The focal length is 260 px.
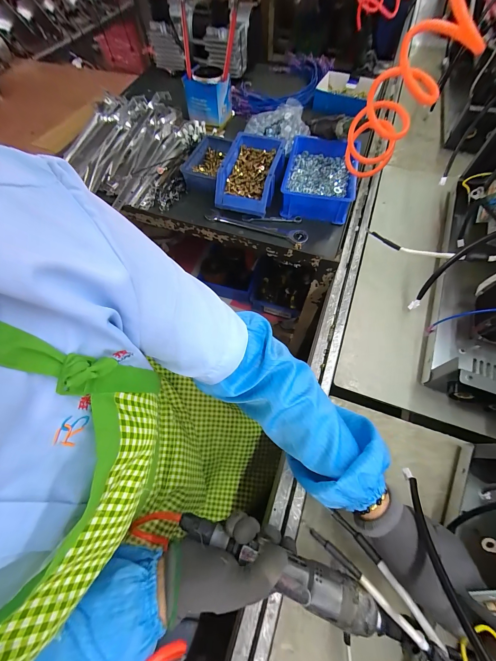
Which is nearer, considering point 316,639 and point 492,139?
point 316,639

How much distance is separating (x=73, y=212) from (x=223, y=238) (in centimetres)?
43.6

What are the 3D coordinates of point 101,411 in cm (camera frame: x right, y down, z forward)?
(-10.9, 6.0, 19.0)

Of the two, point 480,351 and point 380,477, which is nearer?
point 380,477

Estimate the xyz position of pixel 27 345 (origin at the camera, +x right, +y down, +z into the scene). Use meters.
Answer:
(-0.129, 0.009, 0.151)

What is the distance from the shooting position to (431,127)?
714 mm

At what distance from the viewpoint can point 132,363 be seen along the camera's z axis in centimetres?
22.3

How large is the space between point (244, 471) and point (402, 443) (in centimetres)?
31.3

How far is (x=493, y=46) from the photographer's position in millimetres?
606

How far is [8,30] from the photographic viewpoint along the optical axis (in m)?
1.454

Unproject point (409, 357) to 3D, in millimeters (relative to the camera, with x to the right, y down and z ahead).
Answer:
(277, 47, 441)

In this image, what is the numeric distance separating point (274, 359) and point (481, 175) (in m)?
0.487

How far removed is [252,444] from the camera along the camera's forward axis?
539mm

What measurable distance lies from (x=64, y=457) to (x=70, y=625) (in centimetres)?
19.5

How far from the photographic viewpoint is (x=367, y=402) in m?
0.413

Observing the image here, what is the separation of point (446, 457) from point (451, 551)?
0.154 m

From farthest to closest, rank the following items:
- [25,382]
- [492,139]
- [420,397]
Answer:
[492,139], [420,397], [25,382]

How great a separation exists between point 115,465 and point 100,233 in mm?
167

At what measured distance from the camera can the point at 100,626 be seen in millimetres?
238

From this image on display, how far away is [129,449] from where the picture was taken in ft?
0.679

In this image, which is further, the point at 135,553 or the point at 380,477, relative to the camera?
the point at 135,553

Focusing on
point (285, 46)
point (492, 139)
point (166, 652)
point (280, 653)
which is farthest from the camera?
point (285, 46)

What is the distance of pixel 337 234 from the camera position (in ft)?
1.785
